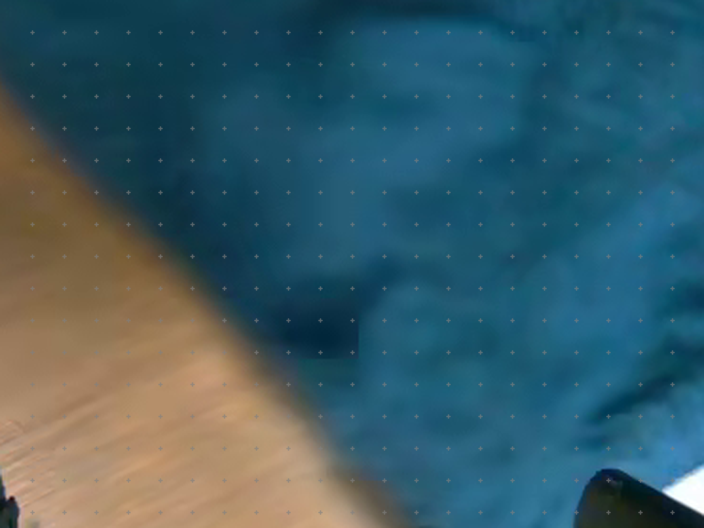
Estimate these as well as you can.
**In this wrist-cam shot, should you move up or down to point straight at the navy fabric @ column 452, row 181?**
up

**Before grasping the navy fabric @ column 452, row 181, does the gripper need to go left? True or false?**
false

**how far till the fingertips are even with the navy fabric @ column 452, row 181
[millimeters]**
86

